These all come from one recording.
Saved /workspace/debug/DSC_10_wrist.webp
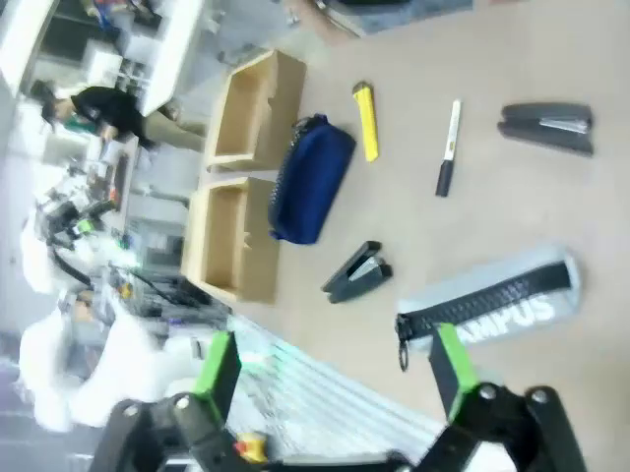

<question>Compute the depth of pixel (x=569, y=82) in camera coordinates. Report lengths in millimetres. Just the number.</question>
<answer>317</answer>
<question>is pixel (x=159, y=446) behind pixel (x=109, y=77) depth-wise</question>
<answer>No.</answer>
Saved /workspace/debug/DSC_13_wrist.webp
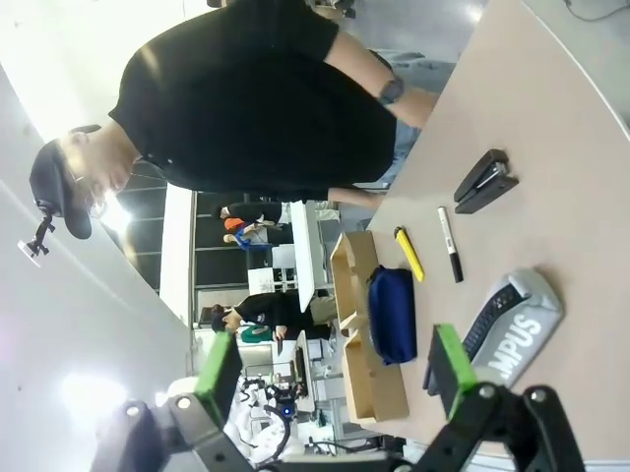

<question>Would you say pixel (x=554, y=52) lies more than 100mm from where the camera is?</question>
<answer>Yes.</answer>
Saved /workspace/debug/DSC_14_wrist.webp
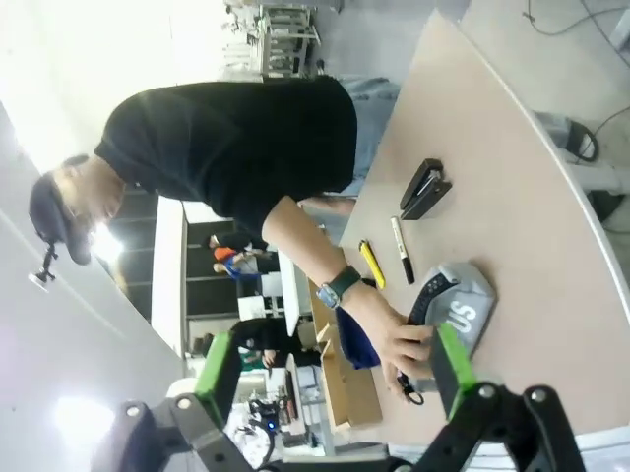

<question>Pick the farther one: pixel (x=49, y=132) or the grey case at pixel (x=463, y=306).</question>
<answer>pixel (x=49, y=132)</answer>
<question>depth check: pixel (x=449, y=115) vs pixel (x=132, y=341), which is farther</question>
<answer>pixel (x=132, y=341)</answer>
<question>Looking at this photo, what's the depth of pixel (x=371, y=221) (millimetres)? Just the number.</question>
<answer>809</answer>
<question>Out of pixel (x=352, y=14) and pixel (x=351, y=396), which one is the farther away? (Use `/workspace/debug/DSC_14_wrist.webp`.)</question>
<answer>pixel (x=352, y=14)</answer>
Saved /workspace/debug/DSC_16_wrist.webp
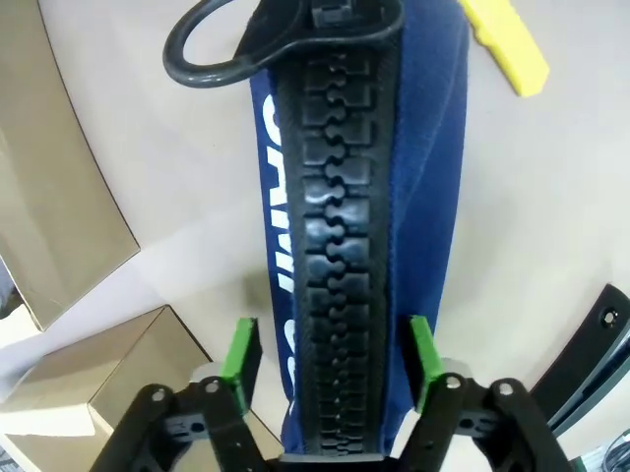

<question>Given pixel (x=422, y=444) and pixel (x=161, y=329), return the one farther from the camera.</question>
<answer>pixel (x=161, y=329)</answer>
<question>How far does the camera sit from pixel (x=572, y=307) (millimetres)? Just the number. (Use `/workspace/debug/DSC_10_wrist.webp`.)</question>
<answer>294</answer>
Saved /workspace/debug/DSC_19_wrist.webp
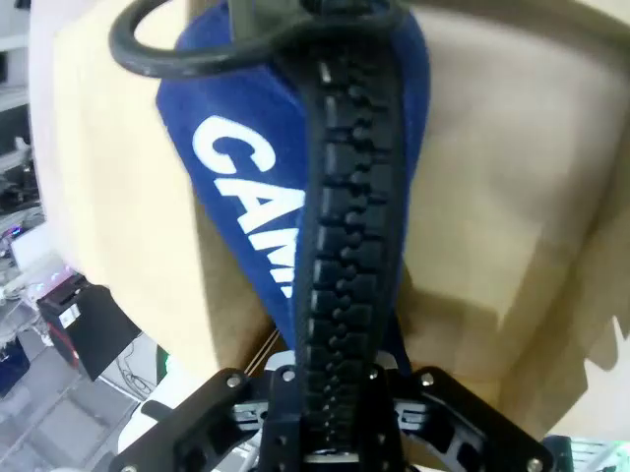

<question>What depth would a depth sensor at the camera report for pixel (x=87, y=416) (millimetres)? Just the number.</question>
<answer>2799</answer>
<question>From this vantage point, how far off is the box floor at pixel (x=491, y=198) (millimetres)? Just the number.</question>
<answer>180</answer>
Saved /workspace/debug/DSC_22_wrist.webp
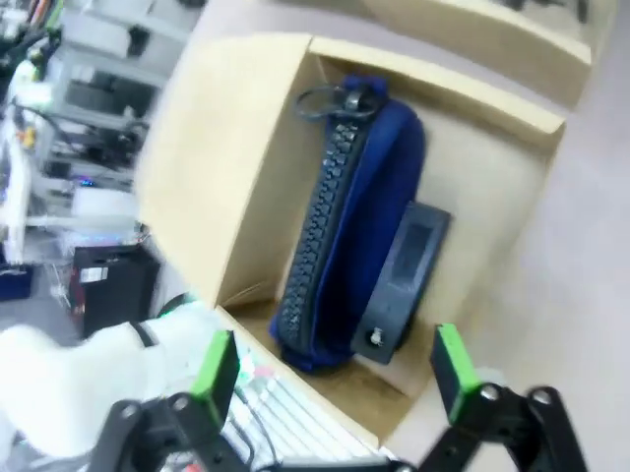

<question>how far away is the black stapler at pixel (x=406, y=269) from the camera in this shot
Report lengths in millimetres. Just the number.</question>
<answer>256</answer>
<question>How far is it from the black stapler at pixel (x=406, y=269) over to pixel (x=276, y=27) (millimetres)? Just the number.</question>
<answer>310</answer>
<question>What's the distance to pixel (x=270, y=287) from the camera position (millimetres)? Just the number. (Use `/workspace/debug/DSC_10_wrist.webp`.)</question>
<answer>698</answer>
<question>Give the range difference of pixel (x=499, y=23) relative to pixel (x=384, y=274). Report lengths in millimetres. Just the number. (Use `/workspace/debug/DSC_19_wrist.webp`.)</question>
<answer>64</answer>
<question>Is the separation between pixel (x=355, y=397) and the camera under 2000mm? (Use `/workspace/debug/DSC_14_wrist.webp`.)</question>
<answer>Yes.</answer>
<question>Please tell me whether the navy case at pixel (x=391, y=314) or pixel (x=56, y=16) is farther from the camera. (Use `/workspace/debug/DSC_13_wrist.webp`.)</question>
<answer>pixel (x=56, y=16)</answer>
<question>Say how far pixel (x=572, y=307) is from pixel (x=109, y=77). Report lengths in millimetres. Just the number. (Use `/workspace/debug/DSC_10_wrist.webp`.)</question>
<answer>4661</answer>
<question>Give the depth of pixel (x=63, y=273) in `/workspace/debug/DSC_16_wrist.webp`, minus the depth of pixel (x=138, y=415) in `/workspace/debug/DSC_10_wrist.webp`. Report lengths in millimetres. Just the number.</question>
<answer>47</answer>
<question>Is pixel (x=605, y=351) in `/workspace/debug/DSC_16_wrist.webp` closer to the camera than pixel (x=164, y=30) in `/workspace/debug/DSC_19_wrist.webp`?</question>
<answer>No.</answer>
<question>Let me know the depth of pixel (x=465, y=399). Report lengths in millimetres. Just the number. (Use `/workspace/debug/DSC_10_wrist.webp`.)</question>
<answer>93</answer>
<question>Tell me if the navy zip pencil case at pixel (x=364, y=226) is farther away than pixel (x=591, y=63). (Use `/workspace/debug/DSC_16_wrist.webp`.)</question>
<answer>No.</answer>
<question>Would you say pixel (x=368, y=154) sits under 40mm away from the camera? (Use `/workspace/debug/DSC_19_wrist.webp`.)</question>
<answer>No.</answer>
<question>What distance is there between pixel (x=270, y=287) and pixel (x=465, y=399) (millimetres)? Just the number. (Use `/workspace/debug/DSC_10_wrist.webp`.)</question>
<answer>622</answer>
